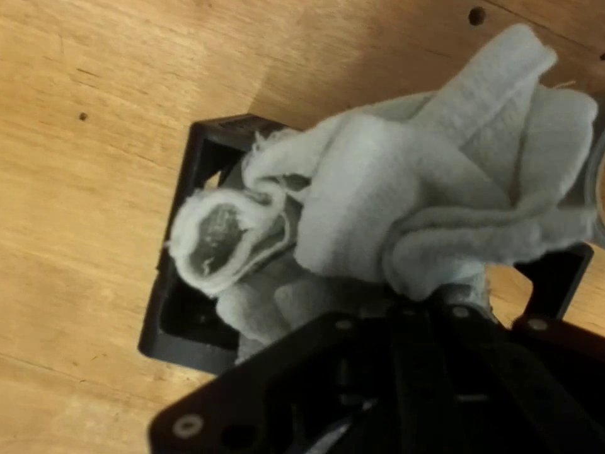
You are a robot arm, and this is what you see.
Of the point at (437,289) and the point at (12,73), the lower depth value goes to the point at (437,289).
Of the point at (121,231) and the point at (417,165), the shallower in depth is the point at (417,165).
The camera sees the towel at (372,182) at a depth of 0.13 m.
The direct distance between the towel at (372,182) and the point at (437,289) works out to 0.04 m.
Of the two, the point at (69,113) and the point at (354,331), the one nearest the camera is the point at (354,331).
